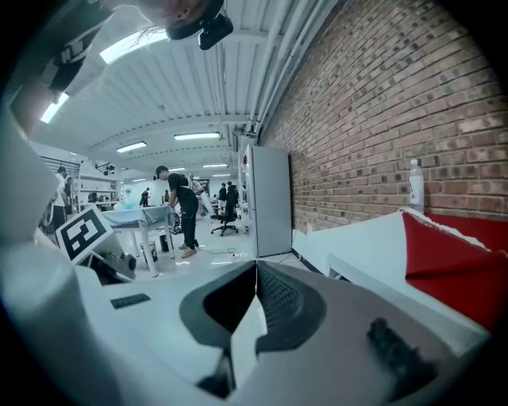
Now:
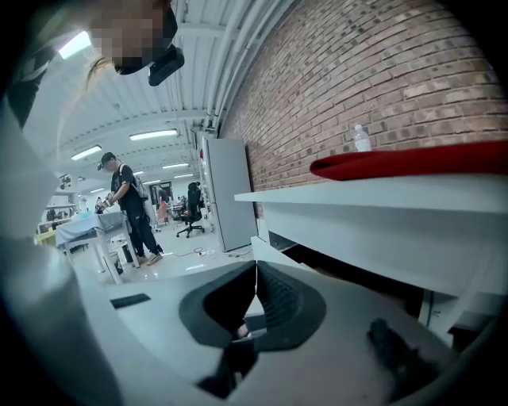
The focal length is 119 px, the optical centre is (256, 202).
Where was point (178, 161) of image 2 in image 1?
[217, 161]
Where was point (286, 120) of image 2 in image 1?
[336, 136]
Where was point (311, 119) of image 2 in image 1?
[364, 139]
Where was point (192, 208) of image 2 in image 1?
[229, 209]
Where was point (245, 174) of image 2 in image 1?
[286, 183]
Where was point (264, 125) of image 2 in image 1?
[311, 137]
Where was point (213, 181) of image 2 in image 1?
[255, 189]
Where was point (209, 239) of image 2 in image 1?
[242, 241]
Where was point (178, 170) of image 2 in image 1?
[217, 170]
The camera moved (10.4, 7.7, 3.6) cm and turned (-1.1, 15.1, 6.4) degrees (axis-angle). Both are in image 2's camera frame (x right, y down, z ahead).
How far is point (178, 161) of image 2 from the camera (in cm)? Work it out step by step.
In image 1: (217, 161)
Lens distortion: too large to triangulate
Depth ≈ 356.6 cm
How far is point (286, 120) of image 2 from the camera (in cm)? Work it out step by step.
In image 1: (336, 136)
Lens distortion: too large to triangulate
Depth ≈ 86.3 cm
